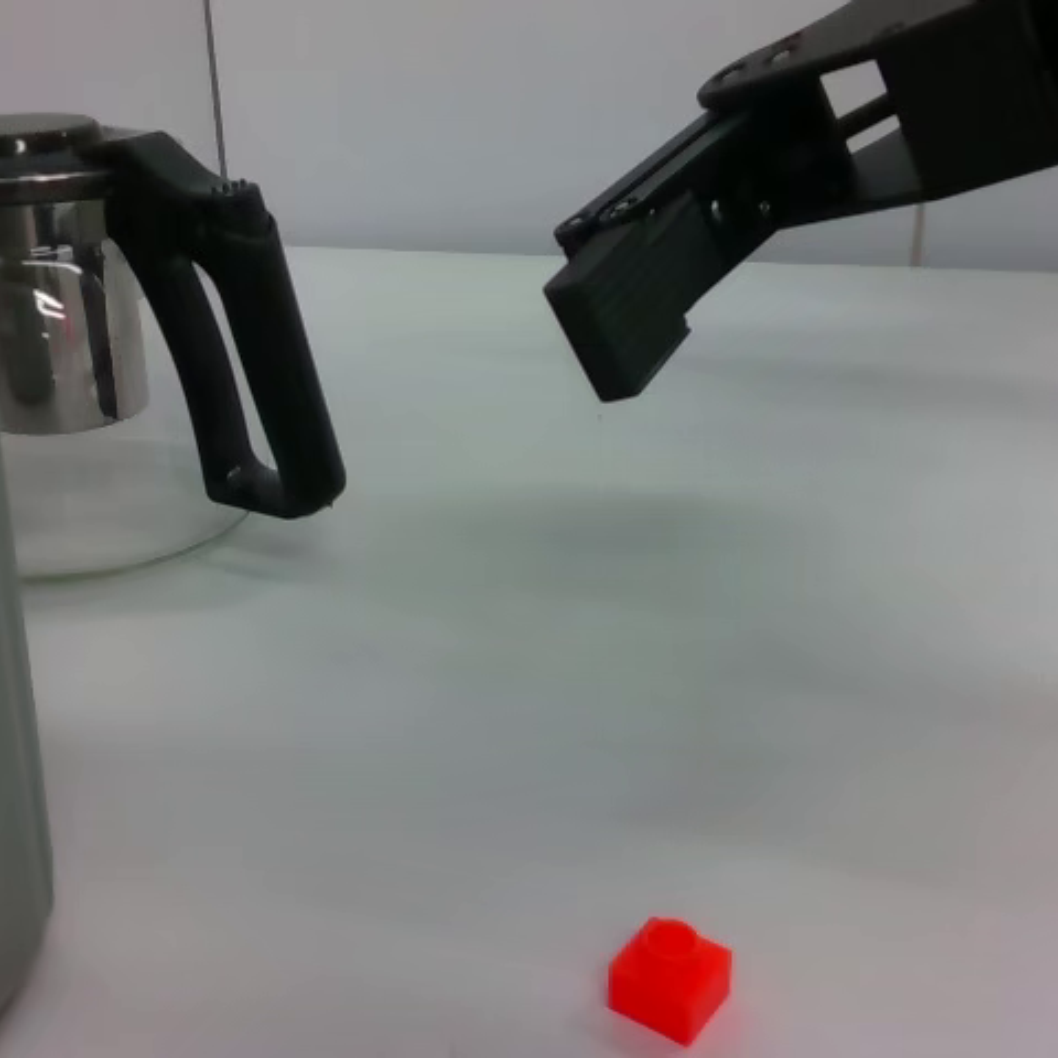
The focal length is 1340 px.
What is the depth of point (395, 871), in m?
0.27
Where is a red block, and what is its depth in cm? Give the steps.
Pixel: (671, 975)
Edge pixels: (620, 949), (718, 1009)
Size in pixels = sqrt((718 - 620)**2 + (1009 - 949)**2) = 115 px
Physical size ~ 1.9 cm
Distance = focal length * physical size / size in pixels = 1340 * 1.9 / 115 = 22.1 cm
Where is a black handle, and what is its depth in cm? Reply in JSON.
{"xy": [265, 331], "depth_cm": 35.6}
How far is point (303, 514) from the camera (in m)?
0.38
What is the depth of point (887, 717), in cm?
31.3
